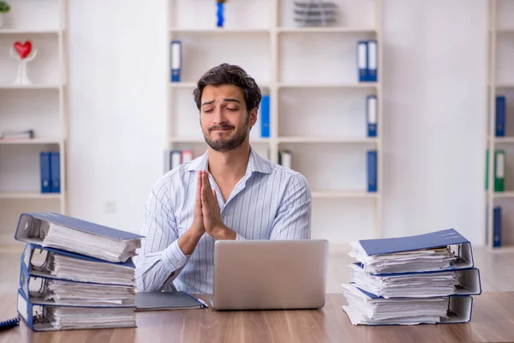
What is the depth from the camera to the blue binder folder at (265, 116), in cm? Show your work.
Opposite edges: (265, 94), (265, 137)
Real size across the line of sight ≈ 31.6 cm
Apparent size = 137 - 94 = 43 px
Focal length ≈ 730 px
Distance from the camera = focal length * real size / apparent size = 730 * 31.6 / 43 = 536.5 cm
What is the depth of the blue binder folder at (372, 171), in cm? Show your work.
Opposite edges: (371, 150), (371, 192)
Real size across the line of sight ≈ 30.8 cm
Apparent size = 192 - 150 = 42 px
Distance from the camera = focal length * real size / apparent size = 730 * 30.8 / 42 = 535.3 cm
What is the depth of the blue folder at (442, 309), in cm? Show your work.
Opposite edges: (341, 306), (471, 319)
Real size across the line of sight ≈ 32.8 cm
Apparent size = sqrt((471 - 341)^2 + (319 - 306)^2) = 131 px
Distance from the camera = focal length * real size / apparent size = 730 * 32.8 / 131 = 182.8 cm
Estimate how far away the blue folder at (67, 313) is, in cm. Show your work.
Opposite edges: (16, 307), (136, 326)
Real size across the line of sight ≈ 29.2 cm
Apparent size = sqrt((136 - 16)^2 + (326 - 307)^2) = 121 px
Distance from the camera = focal length * real size / apparent size = 730 * 29.2 / 121 = 176.2 cm
